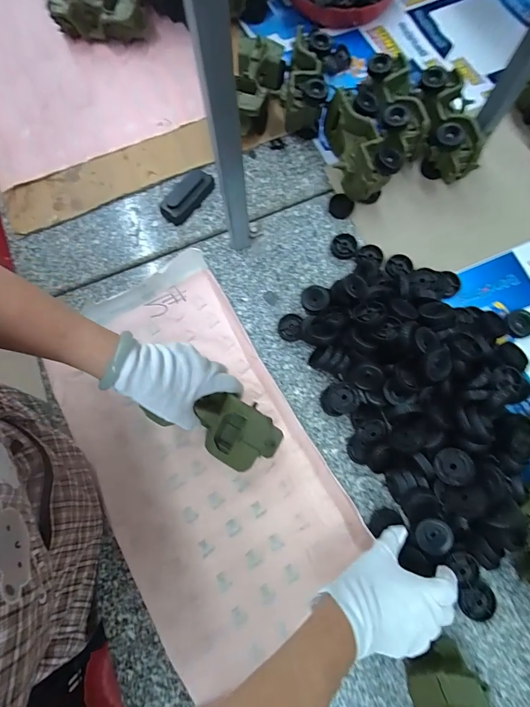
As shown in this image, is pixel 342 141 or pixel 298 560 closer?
pixel 298 560

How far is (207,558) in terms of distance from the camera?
0.458 metres

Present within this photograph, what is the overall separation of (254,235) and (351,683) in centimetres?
64.1

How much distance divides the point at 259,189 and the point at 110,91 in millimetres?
392

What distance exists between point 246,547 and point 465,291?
1.681 ft

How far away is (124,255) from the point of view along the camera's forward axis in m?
0.588

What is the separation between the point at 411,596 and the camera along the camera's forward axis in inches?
14.23

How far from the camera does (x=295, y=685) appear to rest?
0.274 meters

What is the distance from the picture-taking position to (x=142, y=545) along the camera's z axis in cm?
46.7

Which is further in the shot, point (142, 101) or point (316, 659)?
point (142, 101)

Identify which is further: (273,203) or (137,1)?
(137,1)

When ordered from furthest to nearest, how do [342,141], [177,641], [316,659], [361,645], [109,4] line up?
[109,4] → [342,141] → [177,641] → [361,645] → [316,659]

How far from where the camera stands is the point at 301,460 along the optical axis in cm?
48.5

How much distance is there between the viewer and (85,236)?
23.59 inches

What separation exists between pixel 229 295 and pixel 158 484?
0.304m

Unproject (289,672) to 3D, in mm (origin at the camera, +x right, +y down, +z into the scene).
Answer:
(20, 261, 284)

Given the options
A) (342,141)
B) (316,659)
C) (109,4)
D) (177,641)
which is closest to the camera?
(316,659)

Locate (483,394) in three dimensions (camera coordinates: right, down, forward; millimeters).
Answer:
(271, 51, 429)

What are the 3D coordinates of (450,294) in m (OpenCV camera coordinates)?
(0.298, -0.095, 0.557)

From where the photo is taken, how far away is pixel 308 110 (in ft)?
1.984

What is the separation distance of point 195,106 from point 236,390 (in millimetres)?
623

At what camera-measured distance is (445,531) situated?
1.389 feet

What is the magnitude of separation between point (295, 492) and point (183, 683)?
0.852 feet
